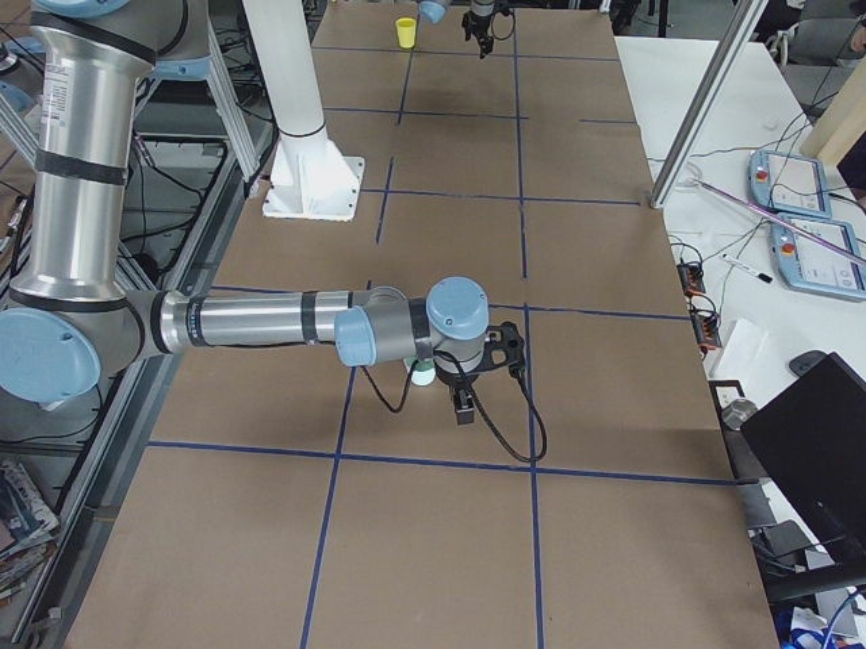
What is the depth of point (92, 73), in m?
0.533
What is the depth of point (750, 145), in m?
1.781
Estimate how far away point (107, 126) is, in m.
0.553
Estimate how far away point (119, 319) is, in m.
0.616
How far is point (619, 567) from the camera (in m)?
0.906
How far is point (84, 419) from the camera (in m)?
1.839
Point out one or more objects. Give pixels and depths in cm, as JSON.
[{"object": "aluminium frame post", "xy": [702, 115], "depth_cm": 118.3}, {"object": "black laptop", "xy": [808, 445], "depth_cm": 84.1}, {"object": "black computer mouse", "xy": [803, 363], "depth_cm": 121.6}, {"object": "stack of magazines", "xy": [29, 526], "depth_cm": 151.9}, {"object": "small metal cup", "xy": [736, 413], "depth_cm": 108.8}]
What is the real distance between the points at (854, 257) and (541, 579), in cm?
127.2
